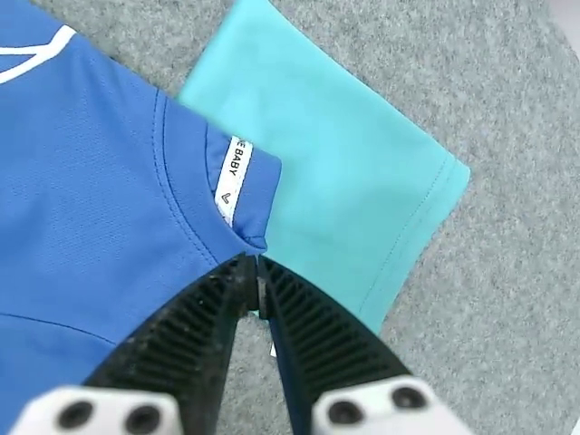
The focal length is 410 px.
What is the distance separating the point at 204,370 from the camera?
0.287ft

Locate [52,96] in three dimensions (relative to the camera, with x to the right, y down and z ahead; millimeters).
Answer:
(-100, -50, 177)

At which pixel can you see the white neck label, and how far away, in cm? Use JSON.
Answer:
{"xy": [231, 177], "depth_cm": 18.7}

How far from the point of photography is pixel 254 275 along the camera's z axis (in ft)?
0.423

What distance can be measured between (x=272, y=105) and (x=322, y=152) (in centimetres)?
3.8

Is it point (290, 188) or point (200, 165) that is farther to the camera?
point (290, 188)

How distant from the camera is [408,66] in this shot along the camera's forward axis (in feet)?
0.903

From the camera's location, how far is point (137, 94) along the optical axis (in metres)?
0.184

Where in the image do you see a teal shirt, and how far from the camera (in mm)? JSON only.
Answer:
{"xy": [335, 181], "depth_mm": 237}

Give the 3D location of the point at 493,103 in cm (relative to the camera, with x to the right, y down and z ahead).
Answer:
(15.7, -8.2, 31.1)

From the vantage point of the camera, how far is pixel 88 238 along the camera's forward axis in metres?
0.186

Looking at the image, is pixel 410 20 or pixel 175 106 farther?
pixel 410 20

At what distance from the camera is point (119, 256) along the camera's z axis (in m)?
0.192

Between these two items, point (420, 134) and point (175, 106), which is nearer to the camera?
point (175, 106)

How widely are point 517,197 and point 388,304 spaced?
0.164 metres

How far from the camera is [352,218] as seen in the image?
24.1 centimetres

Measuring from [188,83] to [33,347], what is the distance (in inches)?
5.69

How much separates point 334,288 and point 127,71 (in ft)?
0.514

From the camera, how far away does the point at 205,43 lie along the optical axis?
217 mm
